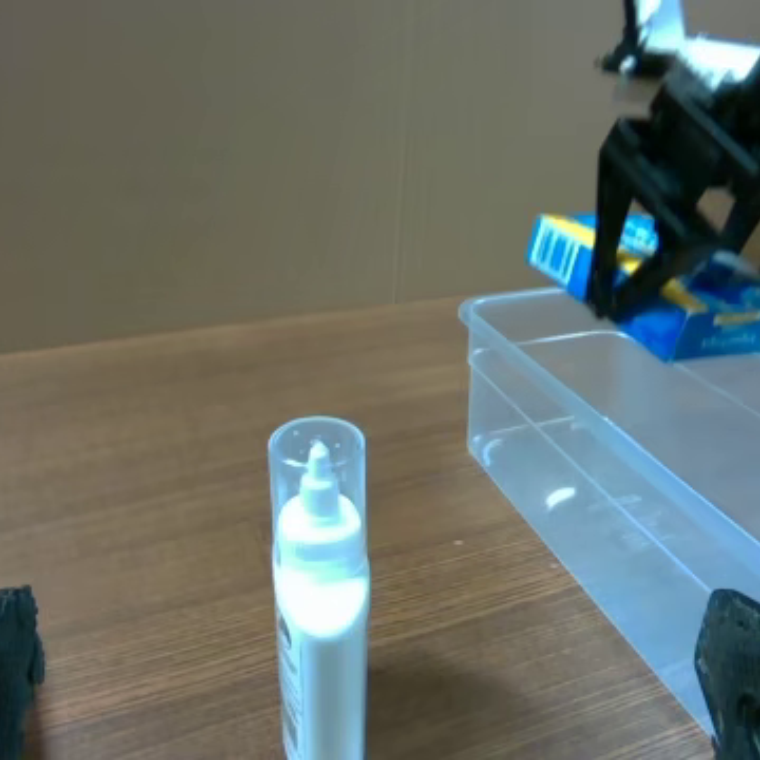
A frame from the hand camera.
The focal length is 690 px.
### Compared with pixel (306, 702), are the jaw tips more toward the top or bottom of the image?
top

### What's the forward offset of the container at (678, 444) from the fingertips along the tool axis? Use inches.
11.4

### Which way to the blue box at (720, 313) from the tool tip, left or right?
right

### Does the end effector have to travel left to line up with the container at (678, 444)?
no

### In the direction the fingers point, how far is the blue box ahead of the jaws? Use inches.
8.2

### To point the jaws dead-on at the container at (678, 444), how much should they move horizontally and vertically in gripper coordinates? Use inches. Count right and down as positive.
(7.4, 5.8)

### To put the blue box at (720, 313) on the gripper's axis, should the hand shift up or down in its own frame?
down

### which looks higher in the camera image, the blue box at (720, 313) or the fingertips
the blue box at (720, 313)

